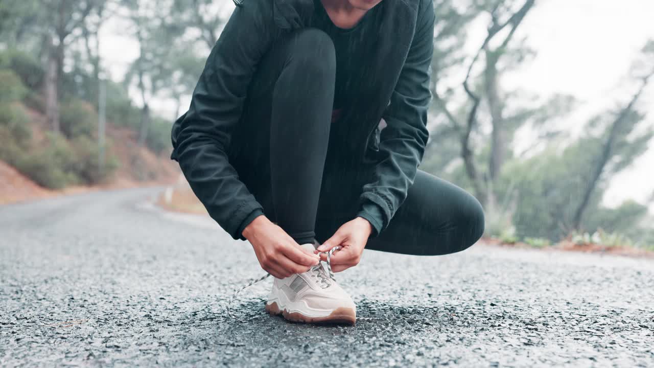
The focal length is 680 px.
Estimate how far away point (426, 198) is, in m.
1.650
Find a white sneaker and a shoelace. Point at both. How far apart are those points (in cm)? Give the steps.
White sneaker: at (311, 298), depth ≈ 148.3 cm
Shoelace: at (314, 268), depth ≈ 150.8 cm
Difference in the image plane ≈ 6.1 cm
Depth difference = 150.8 - 148.3 = 2.5 cm
Total distance = √(difference in the image plane² + depth difference²) = √(6.1² + 2.5²) = 6.6 cm
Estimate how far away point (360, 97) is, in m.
1.599
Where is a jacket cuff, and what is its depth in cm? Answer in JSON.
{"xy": [239, 219], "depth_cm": 137.7}
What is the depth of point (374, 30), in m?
1.550
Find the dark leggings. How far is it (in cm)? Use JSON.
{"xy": [317, 162], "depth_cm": 148.5}
